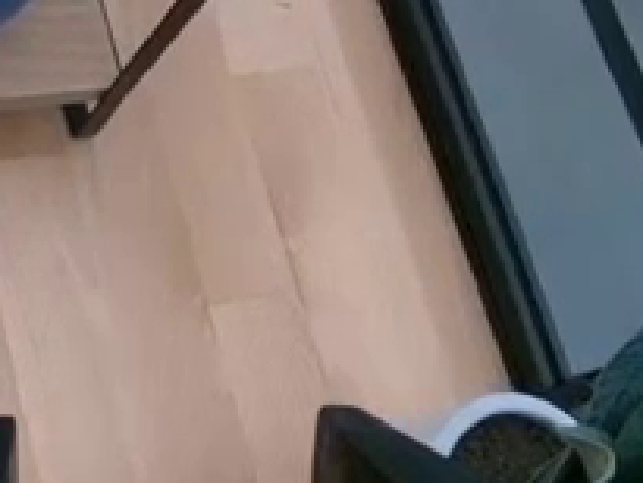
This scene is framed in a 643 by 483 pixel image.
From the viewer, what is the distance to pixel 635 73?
2.16 m

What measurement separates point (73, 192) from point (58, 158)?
0.02 meters

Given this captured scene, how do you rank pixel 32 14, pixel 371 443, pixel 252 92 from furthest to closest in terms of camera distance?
pixel 252 92
pixel 32 14
pixel 371 443

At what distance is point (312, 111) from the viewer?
510 mm

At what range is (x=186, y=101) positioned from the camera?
47.5 centimetres

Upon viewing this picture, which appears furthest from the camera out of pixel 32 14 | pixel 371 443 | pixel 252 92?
pixel 252 92

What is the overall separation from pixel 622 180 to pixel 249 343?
5.498 ft

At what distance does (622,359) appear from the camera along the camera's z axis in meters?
0.34

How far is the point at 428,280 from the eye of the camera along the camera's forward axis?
50.6 centimetres

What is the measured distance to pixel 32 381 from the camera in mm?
388

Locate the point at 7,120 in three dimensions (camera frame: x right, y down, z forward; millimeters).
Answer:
(-134, -53, 425)

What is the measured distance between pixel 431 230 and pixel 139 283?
0.514 ft

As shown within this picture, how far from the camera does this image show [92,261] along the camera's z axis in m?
0.42

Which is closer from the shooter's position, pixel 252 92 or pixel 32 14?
pixel 32 14

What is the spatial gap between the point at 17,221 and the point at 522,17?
5.866ft

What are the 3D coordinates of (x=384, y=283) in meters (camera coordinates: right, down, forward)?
(0.027, 0.020, 0.493)

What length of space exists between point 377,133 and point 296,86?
47 mm

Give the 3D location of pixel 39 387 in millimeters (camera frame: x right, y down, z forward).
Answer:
(-110, 57, 388)

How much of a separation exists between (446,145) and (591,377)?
128mm

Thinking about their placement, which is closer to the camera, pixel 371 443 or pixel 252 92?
pixel 371 443

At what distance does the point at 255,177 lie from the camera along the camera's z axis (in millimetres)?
479

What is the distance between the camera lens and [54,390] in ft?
1.28

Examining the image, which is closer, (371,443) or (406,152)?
(371,443)
